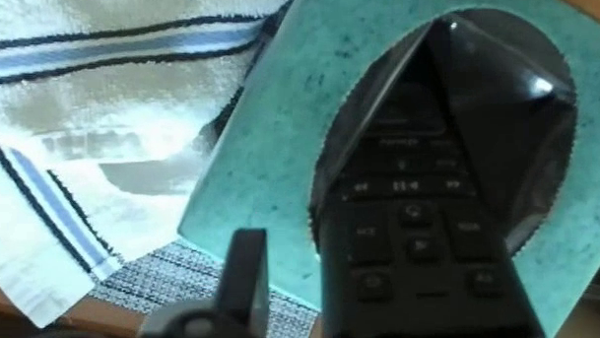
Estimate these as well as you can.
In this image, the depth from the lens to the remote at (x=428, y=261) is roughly 17.4 cm.
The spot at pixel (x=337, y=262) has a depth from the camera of 17.9 cm.
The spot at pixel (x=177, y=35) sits 28.6 cm from the camera.
